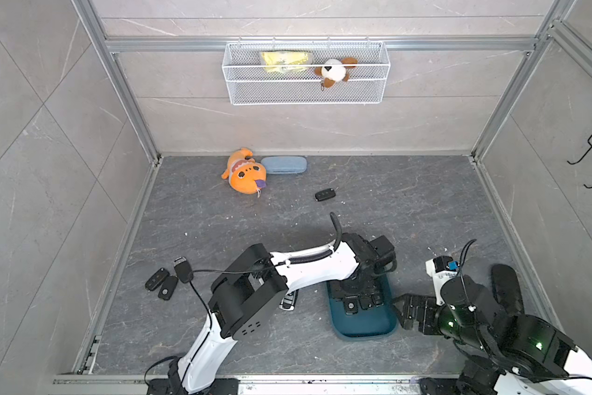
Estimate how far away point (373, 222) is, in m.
1.048
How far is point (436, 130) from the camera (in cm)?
119.6
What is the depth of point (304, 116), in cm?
115.5
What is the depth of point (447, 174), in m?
1.181
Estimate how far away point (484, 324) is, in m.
0.516
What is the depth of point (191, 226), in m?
1.045
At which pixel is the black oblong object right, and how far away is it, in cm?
(505, 285), 88.0 cm
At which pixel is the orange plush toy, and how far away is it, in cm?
(246, 175), 106.4 cm
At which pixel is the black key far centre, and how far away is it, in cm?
(328, 193), 110.5 cm
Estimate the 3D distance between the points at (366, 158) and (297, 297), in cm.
57.2
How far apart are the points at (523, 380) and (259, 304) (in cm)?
39.4
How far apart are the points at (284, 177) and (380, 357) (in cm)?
61.3
